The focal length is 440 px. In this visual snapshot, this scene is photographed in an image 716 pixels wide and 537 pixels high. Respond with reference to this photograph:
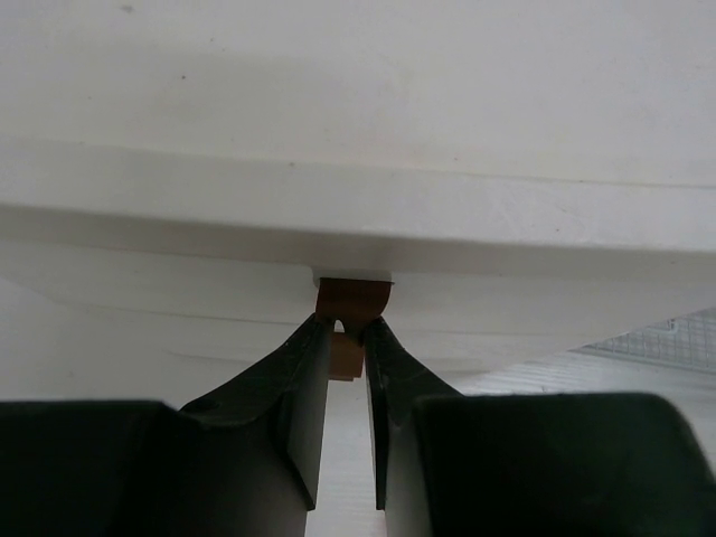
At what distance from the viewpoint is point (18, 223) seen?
0.093 m

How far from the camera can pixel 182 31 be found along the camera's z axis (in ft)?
0.373

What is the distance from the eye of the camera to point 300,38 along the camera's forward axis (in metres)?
0.115

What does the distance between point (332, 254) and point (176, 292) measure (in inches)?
3.06

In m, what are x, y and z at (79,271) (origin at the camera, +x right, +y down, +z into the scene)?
(-0.087, -0.001, 0.134)

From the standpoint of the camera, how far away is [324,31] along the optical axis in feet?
0.383

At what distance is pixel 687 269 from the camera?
102mm

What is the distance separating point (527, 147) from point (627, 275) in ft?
0.130

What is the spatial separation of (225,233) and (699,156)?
0.120 meters

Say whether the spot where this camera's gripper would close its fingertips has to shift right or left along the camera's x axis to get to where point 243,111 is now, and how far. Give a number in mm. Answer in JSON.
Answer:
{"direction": "left", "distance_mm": 23}

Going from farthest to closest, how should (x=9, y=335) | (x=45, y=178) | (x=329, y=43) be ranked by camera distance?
1. (x=9, y=335)
2. (x=329, y=43)
3. (x=45, y=178)

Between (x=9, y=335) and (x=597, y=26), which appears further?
(x=9, y=335)

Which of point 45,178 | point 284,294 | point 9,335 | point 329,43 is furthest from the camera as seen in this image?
point 9,335

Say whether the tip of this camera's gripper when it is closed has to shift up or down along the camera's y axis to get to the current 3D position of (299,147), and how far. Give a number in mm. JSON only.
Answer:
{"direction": "up", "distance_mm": 47}

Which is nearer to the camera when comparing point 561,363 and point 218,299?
point 218,299

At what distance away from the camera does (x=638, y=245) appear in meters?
0.093

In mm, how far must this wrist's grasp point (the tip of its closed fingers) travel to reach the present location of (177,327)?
109

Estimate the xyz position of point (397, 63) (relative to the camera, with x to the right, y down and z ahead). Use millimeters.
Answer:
(10, -56, 115)

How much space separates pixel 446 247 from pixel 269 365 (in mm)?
46

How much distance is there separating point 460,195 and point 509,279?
4.2cm

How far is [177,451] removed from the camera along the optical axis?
0.039m

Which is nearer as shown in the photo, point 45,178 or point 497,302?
point 45,178

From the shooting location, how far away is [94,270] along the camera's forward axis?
0.133 meters

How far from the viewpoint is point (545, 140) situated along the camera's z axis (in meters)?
0.110

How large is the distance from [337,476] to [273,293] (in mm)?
209

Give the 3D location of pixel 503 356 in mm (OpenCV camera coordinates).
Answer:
(86, 49, 264)

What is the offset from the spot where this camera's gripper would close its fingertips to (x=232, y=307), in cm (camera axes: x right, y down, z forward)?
(-4.4, -0.4, 1.8)
